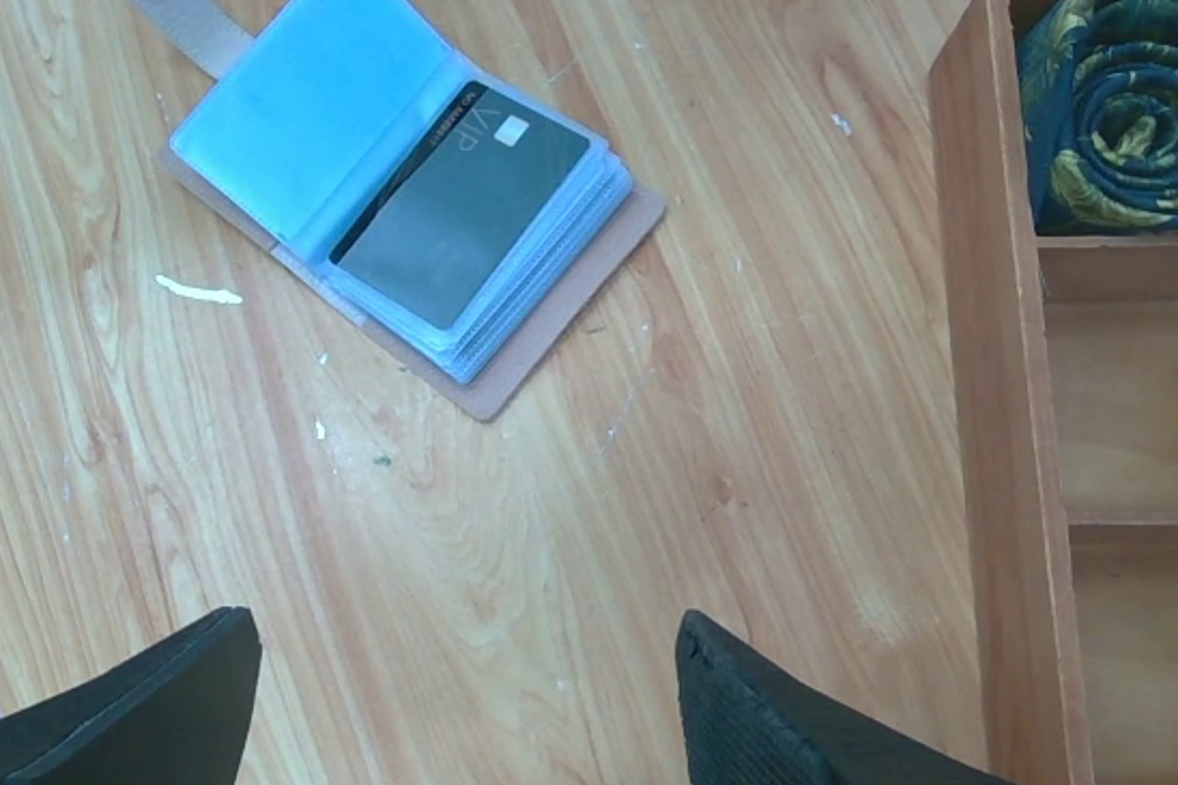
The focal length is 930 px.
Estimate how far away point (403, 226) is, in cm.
31.8
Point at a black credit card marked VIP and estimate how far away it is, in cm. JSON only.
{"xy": [471, 95], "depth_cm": 32.9}
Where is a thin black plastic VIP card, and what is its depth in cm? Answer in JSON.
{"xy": [484, 170], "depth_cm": 31.9}
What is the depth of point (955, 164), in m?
0.31
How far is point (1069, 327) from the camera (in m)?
0.31
